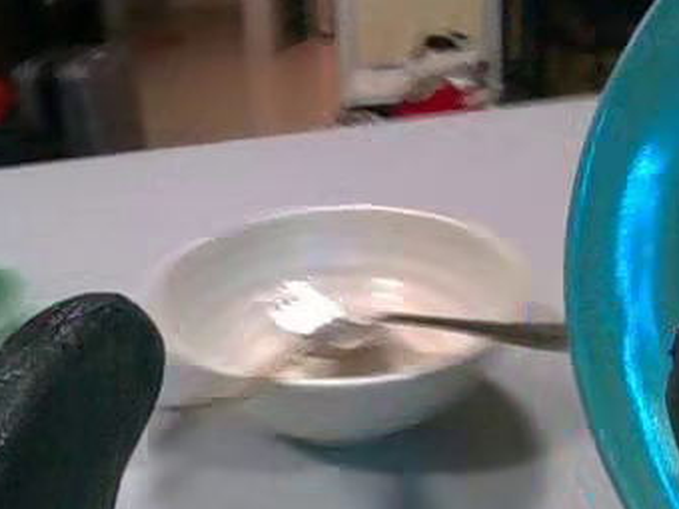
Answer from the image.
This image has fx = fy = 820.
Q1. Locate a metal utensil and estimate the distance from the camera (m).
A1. <372, 322>, 0.372 metres

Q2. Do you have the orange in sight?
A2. No

